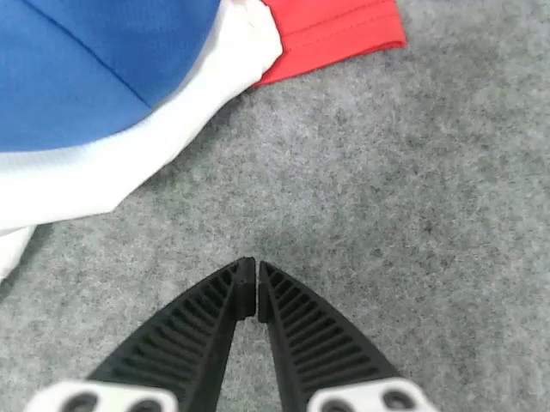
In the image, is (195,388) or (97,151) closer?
(195,388)

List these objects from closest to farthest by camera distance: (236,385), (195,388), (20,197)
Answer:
1. (195,388)
2. (20,197)
3. (236,385)

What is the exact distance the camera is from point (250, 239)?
139mm

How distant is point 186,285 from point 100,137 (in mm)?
57

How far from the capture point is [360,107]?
5.68 inches

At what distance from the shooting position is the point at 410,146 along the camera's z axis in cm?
14.3

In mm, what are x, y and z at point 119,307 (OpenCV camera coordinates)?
(-58, 36, 137)

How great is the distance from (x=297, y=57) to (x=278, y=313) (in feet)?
0.306

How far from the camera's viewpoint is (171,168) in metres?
0.142

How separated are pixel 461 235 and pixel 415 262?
19 mm

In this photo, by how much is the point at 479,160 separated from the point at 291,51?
0.080m

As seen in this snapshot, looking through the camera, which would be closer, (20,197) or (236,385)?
(20,197)

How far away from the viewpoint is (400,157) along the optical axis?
142 mm

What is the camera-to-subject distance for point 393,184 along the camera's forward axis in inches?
5.57

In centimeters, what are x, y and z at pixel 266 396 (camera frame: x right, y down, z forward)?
(-0.6, 6.6, 13.4)

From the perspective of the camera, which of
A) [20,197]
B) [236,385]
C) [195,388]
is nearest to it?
[195,388]

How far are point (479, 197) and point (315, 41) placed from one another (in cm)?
8.2

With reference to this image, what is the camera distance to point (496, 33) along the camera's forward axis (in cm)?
14.7

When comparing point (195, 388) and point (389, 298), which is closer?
point (195, 388)

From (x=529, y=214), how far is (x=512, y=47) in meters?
0.063

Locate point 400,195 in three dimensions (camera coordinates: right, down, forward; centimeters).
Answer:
(4.3, -0.4, 14.1)

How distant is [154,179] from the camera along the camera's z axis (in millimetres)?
141

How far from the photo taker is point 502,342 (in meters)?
0.136
